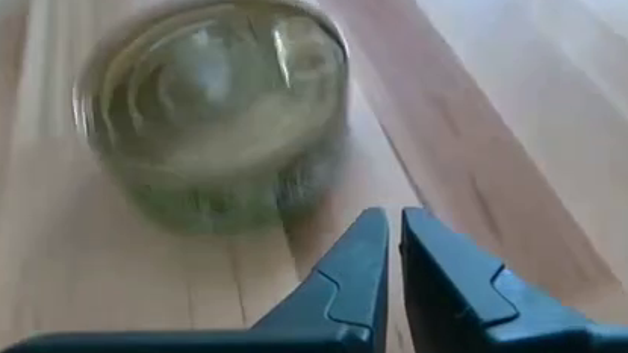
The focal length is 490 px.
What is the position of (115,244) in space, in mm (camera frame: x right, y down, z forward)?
(-61, 21, 159)

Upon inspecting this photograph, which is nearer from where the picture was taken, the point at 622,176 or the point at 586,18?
the point at 622,176

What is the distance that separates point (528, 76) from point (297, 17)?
96 millimetres

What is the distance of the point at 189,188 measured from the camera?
14.3 centimetres

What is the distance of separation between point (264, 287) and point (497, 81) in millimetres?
119

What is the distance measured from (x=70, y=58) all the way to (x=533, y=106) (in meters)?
0.194

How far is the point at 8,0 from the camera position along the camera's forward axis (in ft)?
0.820

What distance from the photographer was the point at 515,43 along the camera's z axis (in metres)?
0.201

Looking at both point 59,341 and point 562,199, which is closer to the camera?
point 59,341

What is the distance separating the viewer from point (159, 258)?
0.155 metres

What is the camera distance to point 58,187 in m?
0.175

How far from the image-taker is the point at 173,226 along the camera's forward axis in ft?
0.524

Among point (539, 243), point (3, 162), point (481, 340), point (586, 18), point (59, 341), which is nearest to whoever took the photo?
point (59, 341)

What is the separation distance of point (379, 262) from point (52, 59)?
0.649ft

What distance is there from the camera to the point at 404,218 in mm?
98

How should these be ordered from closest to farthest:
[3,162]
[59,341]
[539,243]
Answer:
[59,341] < [539,243] < [3,162]

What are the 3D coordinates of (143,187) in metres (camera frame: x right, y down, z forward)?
(-0.049, 0.003, 0.147)

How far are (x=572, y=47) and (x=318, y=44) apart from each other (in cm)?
11.4

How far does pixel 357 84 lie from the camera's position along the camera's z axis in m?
0.193

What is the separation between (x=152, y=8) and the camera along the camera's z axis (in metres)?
0.236

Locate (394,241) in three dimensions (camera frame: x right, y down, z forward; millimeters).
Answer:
(25, 20, 152)

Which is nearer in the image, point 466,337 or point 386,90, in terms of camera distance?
point 466,337
